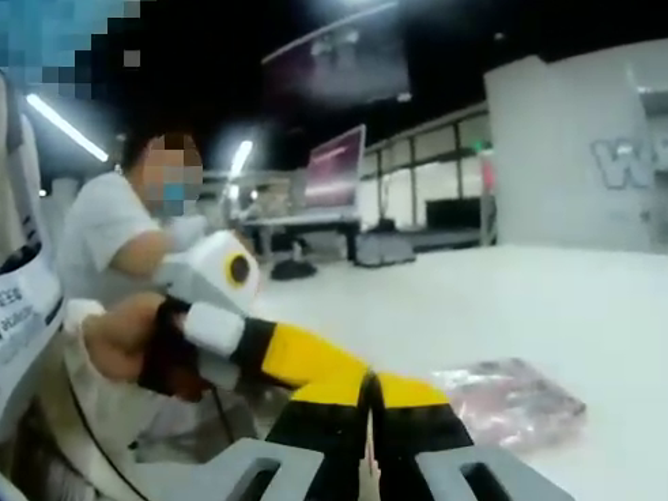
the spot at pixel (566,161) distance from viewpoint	76 in
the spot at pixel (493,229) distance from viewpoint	104 in
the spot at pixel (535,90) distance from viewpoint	81 in
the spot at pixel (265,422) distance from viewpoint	6 in
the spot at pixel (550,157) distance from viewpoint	82 in
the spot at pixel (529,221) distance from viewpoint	91 in
